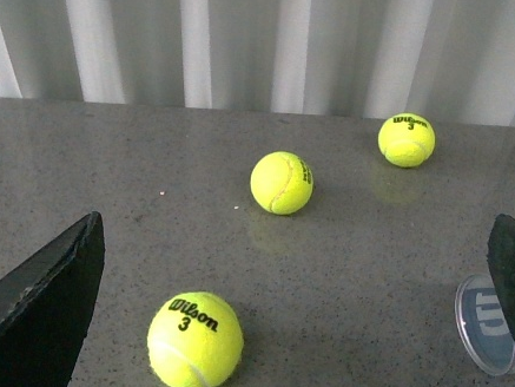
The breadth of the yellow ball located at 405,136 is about 6.6 cm.
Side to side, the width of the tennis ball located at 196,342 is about 6.6 cm.
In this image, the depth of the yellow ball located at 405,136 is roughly 57.5 cm.
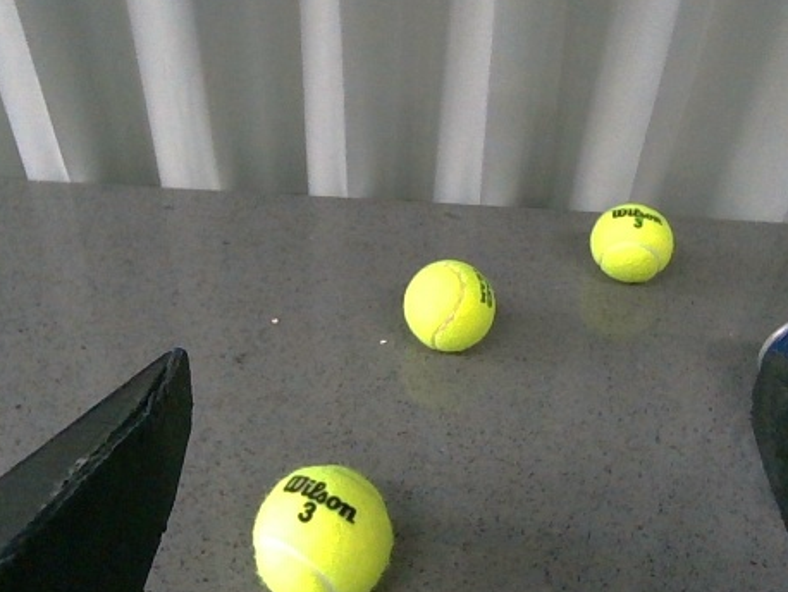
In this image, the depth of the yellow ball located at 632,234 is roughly 57.5 cm.
